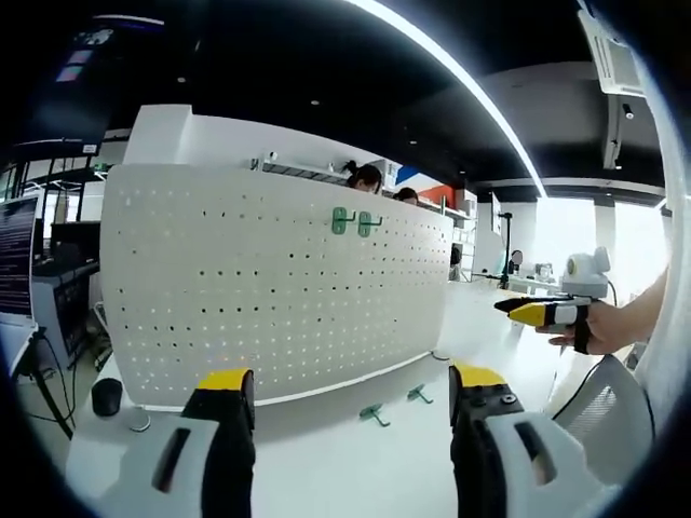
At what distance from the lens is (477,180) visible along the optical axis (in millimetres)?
4128

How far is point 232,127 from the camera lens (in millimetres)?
2226

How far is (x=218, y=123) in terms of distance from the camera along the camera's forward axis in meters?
2.117

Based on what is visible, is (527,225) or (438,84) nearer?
(438,84)

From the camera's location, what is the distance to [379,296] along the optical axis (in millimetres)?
431

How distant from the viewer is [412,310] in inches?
19.58

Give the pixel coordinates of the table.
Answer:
(324,464)

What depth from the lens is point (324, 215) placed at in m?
0.346

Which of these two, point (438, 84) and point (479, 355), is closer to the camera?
point (479, 355)

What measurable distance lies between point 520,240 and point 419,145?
133.62 inches

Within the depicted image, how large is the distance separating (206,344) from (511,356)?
73.8 cm

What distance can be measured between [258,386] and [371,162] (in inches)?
131.63

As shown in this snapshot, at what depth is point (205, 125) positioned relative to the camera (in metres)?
2.031

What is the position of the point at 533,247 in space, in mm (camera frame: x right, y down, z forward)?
(4210, -363, 3944)

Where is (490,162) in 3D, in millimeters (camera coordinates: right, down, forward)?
(2655, -1899, 3381)

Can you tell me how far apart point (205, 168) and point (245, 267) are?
147mm

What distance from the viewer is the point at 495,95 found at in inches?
71.21

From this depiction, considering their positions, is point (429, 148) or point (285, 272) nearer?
point (285, 272)
